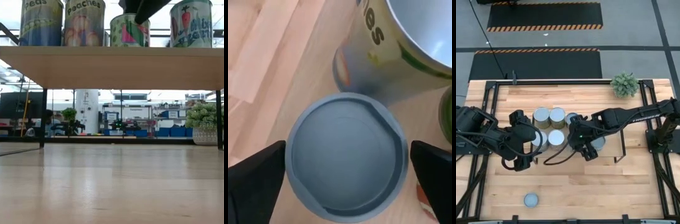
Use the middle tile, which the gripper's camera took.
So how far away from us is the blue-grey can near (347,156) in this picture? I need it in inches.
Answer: 4.4 in
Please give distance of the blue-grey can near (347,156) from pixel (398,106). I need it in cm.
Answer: 8.2 cm
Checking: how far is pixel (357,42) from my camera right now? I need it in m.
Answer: 0.101 m
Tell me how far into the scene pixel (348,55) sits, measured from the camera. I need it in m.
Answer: 0.118 m
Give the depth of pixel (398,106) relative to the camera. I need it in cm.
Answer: 17.2 cm
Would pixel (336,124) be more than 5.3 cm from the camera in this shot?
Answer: Yes
